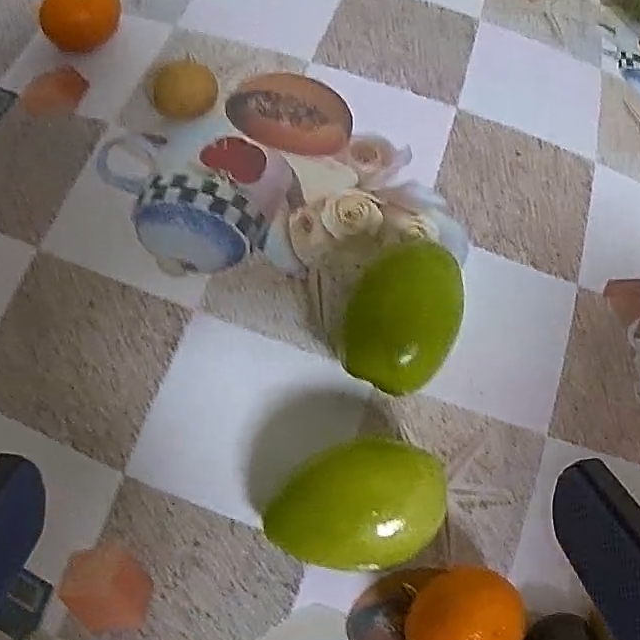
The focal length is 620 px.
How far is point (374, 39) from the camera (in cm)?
26.6
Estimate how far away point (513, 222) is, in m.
0.233
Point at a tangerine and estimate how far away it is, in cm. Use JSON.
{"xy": [469, 619], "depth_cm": 14.9}
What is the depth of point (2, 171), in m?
0.232
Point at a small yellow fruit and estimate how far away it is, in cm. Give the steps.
Position in the image: (185, 87)
Edge pixels: (150, 89), (217, 89)
Apparent size = 217 - 150 = 67 px
Actual size ≈ 2.7 cm
Depth = focal length · actual size / apparent size = 620 · 2.7 / 67 = 25.0 cm
